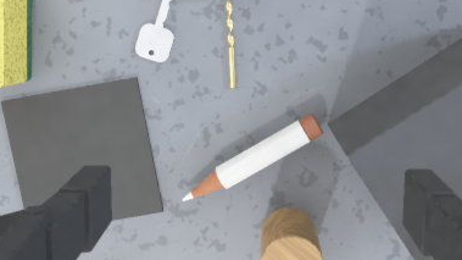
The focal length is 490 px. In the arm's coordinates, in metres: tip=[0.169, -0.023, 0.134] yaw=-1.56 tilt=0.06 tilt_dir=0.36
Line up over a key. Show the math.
Key: at (157, 33)
Where the gripper would land: (263, 106)
Offset right in the picture ≈ -0.073 m
Offset up in the picture ≈ 0.050 m
Picture right, in the arm's axes = (cos(yaw), sin(yaw)) = (cos(-1.56), sin(-1.56)) = (0.011, -1.000)
Picture up, in the arm's axes = (-sin(yaw), cos(yaw)) = (1.000, 0.011)
Move = offset right × picture right + offset up × picture up = -0.073 × (0.011, -1.000) + 0.050 × (1.000, 0.011) = (0.049, 0.074) m
New position = tip + move = (0.169, -0.023) + (0.049, 0.074) = (0.218, 0.051) m
Distance to move = √(0.049² + 0.074²) = 0.089 m
Lined up before moving (within 0.02 m)? 0.089 ≥ 0.02, so no
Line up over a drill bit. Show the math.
Drill bit: at (231, 44)
Where the gripper would land: (263, 106)
Offset right in the picture ≈ -0.024 m
Offset up in the picture ≈ 0.043 m
Picture right, in the arm's axes = (cos(yaw), sin(yaw)) = (cos(-1.56), sin(-1.56)) = (0.011, -1.000)
Picture up, in the arm's axes = (-sin(yaw), cos(yaw)) = (1.000, 0.011)
Move = offset right × picture right + offset up × picture up = -0.024 × (0.011, -1.000) + 0.043 × (1.000, 0.011) = (0.043, 0.024) m
New position = tip + move = (0.169, -0.023) + (0.043, 0.024) = (0.212, 0.001) m
Distance to move = √(0.043² + 0.024²) = 0.049 m
Lined up before moving (within 0.02 m)? 0.049 ≥ 0.02, so no
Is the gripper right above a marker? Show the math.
Marker: at (260, 156)
Where the gripper would land: (263, 106)
Offset right in the picture ≈ -0.002 m
Offset up in the picture ≈ -0.031 m
Picture right, in the arm's axes = (cos(yaw), sin(yaw)) = (cos(-1.56), sin(-1.56)) = (0.011, -1.000)
Picture up, in the arm's axes = (-sin(yaw), cos(yaw)) = (1.000, 0.011)
Move = offset right × picture right + offset up × picture up = -0.002 × (0.011, -1.000) + (-0.031) × (1.000, 0.011) = (-0.031, 0.002) m
New position = tip + move = (0.169, -0.023) + (-0.031, 0.002) = (0.138, -0.021) m
Distance to move = √((-0.031)² + 0.002²) = 0.031 m
Lined up (within 0.02 m)? 0.031 ≥ 0.02, so no
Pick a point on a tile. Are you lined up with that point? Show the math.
Tile: at (83, 138)
Where the gripper would land: (263, 106)
Offset right in the picture ≈ -0.126 m
Offset up in the picture ≈ -0.024 m
Picture right, in the arm's axes = (cos(yaw), sin(yaw)) = (cos(-1.56), sin(-1.56)) = (0.011, -1.000)
Picture up, in the arm's axes = (-sin(yaw), cos(yaw)) = (1.000, 0.011)
Move = offset right × picture right + offset up × picture up = -0.126 × (0.011, -1.000) + (-0.024) × (1.000, 0.011) = (-0.025, 0.126) m
New position = tip + move = (0.169, -0.023) + (-0.025, 0.126) = (0.144, 0.103) m
Distance to move = √((-0.025)² + 0.126²) = 0.128 m
Lined up (within 0.02 m)? 0.128 ≥ 0.02, so no
